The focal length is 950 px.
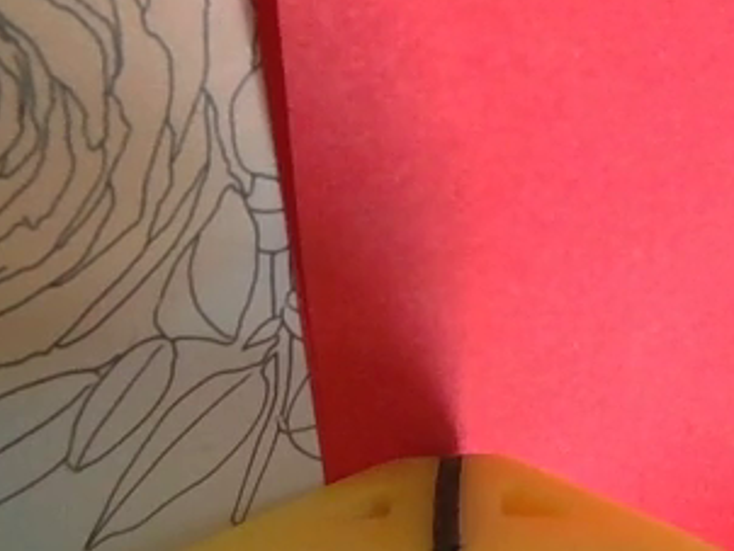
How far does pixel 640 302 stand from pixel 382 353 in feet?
0.106

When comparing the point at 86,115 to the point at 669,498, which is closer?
the point at 86,115

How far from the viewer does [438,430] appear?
9.1 centimetres

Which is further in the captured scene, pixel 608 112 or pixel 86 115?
pixel 608 112

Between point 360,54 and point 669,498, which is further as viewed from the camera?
point 669,498

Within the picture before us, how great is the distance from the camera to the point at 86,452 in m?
0.072

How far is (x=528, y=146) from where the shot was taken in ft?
0.268

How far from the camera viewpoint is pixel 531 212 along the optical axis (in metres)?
0.085

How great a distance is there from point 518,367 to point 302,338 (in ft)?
0.081

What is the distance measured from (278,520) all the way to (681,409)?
55 mm

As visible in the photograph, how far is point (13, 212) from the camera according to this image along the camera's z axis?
62mm

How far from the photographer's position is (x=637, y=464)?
0.368 feet

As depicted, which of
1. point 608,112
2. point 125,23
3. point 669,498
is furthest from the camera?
point 669,498

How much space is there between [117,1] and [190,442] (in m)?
0.035

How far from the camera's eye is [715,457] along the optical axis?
4.81 inches

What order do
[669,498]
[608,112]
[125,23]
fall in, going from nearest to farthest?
[125,23]
[608,112]
[669,498]

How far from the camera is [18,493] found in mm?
70

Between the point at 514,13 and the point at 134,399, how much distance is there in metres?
0.042

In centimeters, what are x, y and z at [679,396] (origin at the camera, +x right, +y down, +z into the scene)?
(3.7, 1.4, 11.2)

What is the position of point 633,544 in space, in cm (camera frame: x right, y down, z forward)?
(2.0, 2.0, 7.4)

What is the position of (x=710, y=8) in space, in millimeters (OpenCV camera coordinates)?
(33, -25, 87)

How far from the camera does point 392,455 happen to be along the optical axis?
0.090 metres
